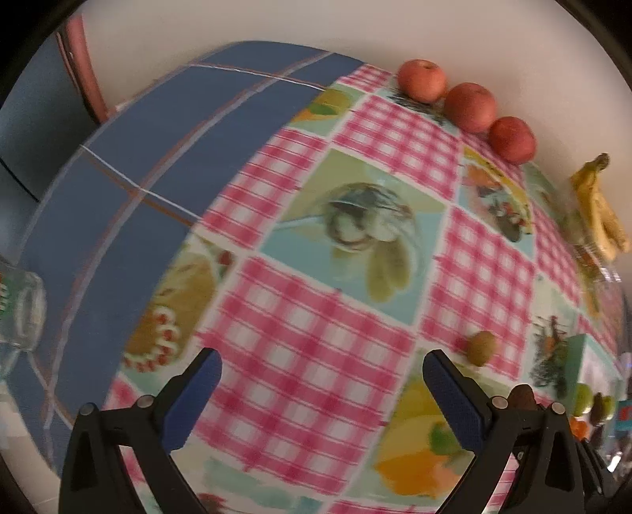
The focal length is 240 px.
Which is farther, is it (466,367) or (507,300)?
(507,300)

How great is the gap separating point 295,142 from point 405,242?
12.9 cm

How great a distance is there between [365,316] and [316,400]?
6.1 centimetres

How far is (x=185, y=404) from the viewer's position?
0.225 ft

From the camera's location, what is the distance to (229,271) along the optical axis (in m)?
0.150

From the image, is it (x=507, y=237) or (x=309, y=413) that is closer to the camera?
(x=309, y=413)

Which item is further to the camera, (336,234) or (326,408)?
(336,234)

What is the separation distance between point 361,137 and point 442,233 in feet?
0.384

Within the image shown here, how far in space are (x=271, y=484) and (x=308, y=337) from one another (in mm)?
103

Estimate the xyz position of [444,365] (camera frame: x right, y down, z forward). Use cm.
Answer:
(5.3, 3.7, 8.9)

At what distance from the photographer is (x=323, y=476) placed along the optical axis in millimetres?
115

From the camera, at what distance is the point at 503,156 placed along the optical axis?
23.9cm

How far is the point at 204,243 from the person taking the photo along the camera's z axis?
15.4 centimetres

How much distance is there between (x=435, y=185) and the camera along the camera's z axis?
193 mm

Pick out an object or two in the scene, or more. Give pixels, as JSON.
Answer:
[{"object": "clear glass jar", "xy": [23, 312]}]

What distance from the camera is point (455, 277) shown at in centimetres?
16.9

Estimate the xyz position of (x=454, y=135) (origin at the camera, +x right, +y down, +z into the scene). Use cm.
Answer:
(16.8, -17.8, 23.1)

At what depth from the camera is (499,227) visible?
19.1 cm
